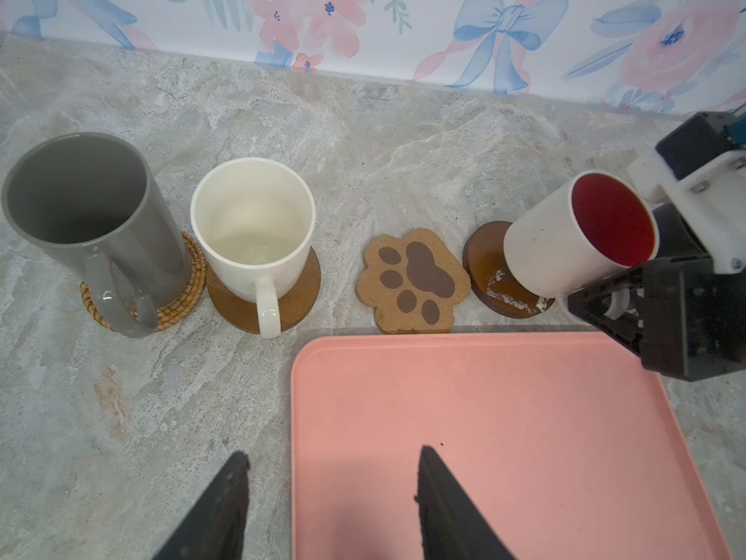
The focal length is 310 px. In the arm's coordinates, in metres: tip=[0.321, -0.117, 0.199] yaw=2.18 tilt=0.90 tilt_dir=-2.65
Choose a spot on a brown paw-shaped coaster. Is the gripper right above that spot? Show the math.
Brown paw-shaped coaster: at (414, 278)
Going straight down, the gripper lands at: (297, 446)
Gap right in the image ≈ 0.113 m
Gap up in the image ≈ 0.145 m
Image right, in the arm's axes = (cos(yaw), sin(yaw)) = (cos(2.18), sin(2.18)) = (-0.572, 0.820)
Image up, in the arm's axes = (-sin(yaw), cos(yaw)) = (-0.820, -0.572)
Move = gap right × image right + gap up × image up = 0.113 × (-0.572, 0.820) + 0.145 × (-0.820, -0.572) = (-0.184, 0.010) m
Goal = tip + move = (0.321, -0.117) + (-0.184, 0.010) = (0.137, -0.107) m
Length of the move = √((-0.184)² + 0.010²) = 0.184 m
Lined up (within 0.02 m)? 0.184 ≥ 0.02, so no
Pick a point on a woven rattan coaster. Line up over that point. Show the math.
Woven rattan coaster: at (172, 313)
Going straight down, the gripper lands at: (297, 446)
Gap right in the image ≈ -0.115 m
Gap up in the image ≈ 0.099 m
Image right, in the arm's axes = (cos(yaw), sin(yaw)) = (cos(2.18), sin(2.18)) = (-0.572, 0.820)
Image up, in the arm's axes = (-sin(yaw), cos(yaw)) = (-0.820, -0.572)
Move = gap right × image right + gap up × image up = -0.115 × (-0.572, 0.820) + 0.099 × (-0.820, -0.572) = (-0.015, -0.151) m
Goal = tip + move = (0.321, -0.117) + (-0.015, -0.151) = (0.306, -0.268) m
Length of the move = √((-0.015)² + (-0.151)²) = 0.152 m
Lined up before the move (within 0.02 m)? 0.152 ≥ 0.02, so no
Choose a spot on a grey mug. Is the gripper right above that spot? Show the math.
Grey mug: at (85, 205)
Going straight down, the gripper lands at: (297, 446)
Gap right in the image ≈ -0.166 m
Gap up in the image ≈ 0.151 m
Image right, in the arm's axes = (cos(yaw), sin(yaw)) = (cos(2.18), sin(2.18)) = (-0.572, 0.820)
Image up, in the arm's axes = (-sin(yaw), cos(yaw)) = (-0.820, -0.572)
Move = gap right × image right + gap up × image up = -0.166 × (-0.572, 0.820) + 0.151 × (-0.820, -0.572) = (-0.029, -0.222) m
Goal = tip + move = (0.321, -0.117) + (-0.029, -0.222) = (0.292, -0.339) m
Length of the move = √((-0.029)² + (-0.222)²) = 0.224 m
Lined up (within 0.02 m)? 0.224 ≥ 0.02, so no
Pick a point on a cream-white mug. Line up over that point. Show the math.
Cream-white mug: at (252, 213)
Going straight down, the gripper lands at: (297, 446)
Gap right in the image ≈ -0.047 m
Gap up in the image ≈ 0.165 m
Image right, in the arm's axes = (cos(yaw), sin(yaw)) = (cos(2.18), sin(2.18)) = (-0.572, 0.820)
Image up, in the arm's axes = (-sin(yaw), cos(yaw)) = (-0.820, -0.572)
Move = gap right × image right + gap up × image up = -0.047 × (-0.572, 0.820) + 0.165 × (-0.820, -0.572) = (-0.108, -0.133) m
Goal = tip + move = (0.321, -0.117) + (-0.108, -0.133) = (0.213, -0.250) m
Length of the move = √((-0.108)² + (-0.133)²) = 0.171 m
Lined up before the move (within 0.02 m)? 0.171 ≥ 0.02, so no
